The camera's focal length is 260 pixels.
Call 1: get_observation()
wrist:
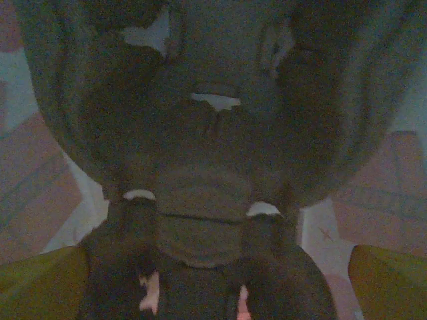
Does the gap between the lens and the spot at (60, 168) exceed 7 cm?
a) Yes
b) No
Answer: a
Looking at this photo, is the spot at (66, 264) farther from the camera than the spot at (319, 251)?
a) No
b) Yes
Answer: a
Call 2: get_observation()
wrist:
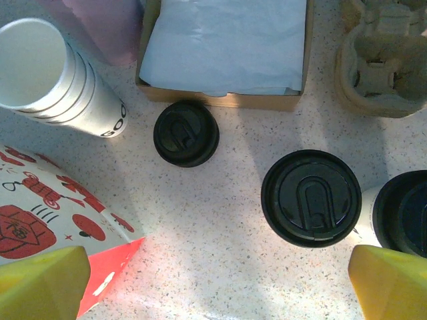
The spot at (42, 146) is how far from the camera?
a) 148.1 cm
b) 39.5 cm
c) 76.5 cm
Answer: b
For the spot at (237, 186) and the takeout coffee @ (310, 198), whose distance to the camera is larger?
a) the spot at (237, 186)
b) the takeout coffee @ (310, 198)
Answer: a
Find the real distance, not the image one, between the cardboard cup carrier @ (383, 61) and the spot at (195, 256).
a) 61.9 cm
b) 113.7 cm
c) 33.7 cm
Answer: c
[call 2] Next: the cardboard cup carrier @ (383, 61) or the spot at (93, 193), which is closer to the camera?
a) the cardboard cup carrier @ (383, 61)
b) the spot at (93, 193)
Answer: a
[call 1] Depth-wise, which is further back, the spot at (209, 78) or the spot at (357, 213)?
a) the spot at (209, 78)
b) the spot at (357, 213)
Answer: b
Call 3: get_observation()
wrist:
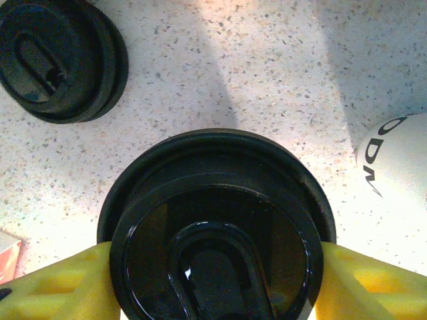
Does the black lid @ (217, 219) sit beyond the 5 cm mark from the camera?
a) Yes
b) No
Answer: a
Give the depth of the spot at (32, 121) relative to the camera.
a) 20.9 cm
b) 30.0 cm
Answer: a
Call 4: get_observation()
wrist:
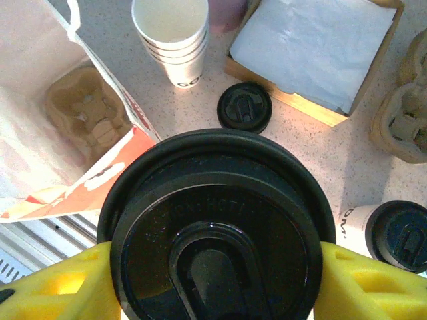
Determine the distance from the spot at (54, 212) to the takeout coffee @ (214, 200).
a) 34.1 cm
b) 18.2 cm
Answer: b
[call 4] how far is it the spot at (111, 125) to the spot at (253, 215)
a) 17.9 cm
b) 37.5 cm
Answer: b
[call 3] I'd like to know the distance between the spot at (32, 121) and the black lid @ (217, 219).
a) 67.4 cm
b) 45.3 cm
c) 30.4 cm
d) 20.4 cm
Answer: d
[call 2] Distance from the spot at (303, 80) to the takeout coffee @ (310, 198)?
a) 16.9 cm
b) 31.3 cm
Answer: a
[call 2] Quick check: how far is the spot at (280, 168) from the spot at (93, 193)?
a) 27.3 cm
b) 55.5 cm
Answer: a
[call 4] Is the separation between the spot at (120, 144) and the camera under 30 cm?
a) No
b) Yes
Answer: b
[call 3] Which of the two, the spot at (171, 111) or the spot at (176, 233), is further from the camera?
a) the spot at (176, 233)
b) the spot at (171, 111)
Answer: b
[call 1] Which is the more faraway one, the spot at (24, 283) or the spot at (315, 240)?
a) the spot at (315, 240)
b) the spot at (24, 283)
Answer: a
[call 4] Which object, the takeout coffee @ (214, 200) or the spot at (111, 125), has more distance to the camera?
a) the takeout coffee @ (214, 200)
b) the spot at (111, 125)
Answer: b
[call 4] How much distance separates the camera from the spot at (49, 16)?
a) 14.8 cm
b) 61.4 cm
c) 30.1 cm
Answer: c
